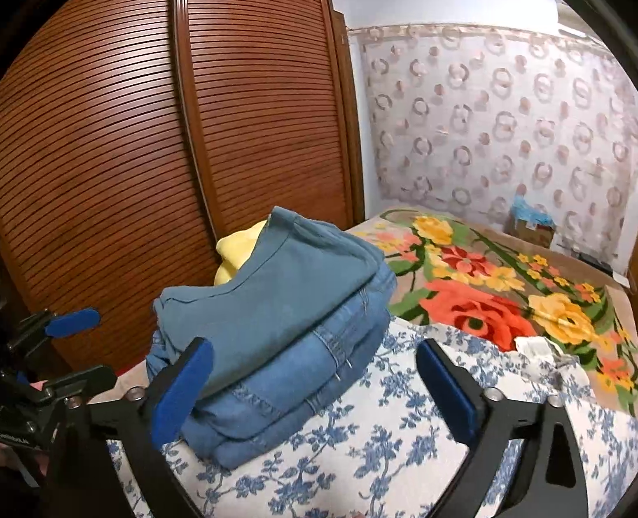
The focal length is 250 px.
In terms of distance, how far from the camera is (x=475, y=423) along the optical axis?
5.9 centimetres

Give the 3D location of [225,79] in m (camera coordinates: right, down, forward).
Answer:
(-0.303, -0.607, 0.673)

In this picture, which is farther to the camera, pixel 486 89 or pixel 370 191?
pixel 370 191

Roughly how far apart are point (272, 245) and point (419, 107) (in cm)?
183.8

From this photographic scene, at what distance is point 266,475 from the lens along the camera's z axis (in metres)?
0.181

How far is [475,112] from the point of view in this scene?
4.313 feet

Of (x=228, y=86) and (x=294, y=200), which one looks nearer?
(x=228, y=86)

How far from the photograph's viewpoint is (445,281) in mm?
758

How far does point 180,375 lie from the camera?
80mm

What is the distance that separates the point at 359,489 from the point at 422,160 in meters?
2.006

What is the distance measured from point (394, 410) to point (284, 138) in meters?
0.980

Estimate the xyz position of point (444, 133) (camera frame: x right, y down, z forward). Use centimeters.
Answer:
(89.1, -90.6, 154.0)

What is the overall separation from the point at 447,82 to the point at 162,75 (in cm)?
171.1

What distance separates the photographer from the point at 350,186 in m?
1.360

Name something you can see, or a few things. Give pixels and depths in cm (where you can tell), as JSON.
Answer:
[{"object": "folded pants", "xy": [275, 318], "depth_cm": 25.6}, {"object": "plush toy", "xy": [238, 256]}]

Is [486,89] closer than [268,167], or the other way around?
[268,167]

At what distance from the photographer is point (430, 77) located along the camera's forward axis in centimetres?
138.9

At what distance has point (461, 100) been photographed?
1.337m
